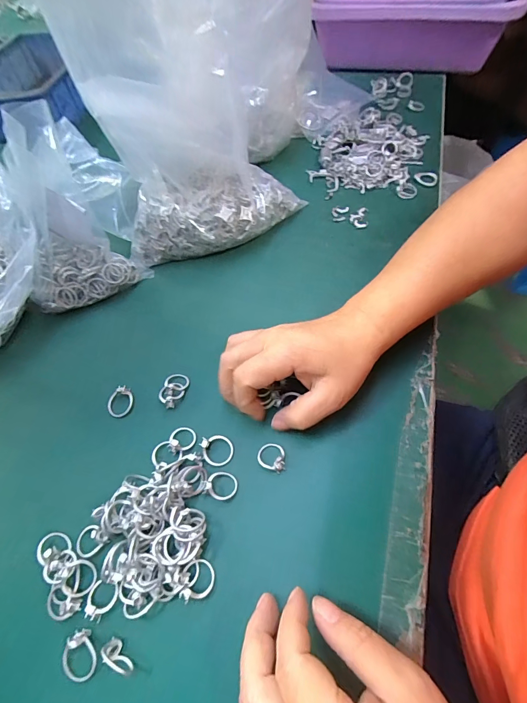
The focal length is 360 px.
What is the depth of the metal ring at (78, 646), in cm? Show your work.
Edges: (81, 629), (81, 683)
Actual size ≈ 3.2 cm
Size in the image = 683 − 629 = 54 px
Distance from the camera = focal length × actual size / size in the image = 360 × 3.2 / 54 = 21.3 cm
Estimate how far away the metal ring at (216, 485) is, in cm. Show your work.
Edges: (205, 486), (238, 486)
Actual size ≈ 2.4 cm
Size in the image = 238 − 205 = 33 px
Distance from the camera = focal length × actual size / size in the image = 360 × 2.4 / 33 = 26.2 cm
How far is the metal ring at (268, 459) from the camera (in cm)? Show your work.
Edges: (272, 443), (272, 472)
Actual size ≈ 2.2 cm
Size in the image = 472 − 443 = 29 px
Distance from the camera = focal length × actual size / size in the image = 360 × 2.2 / 29 = 27.3 cm
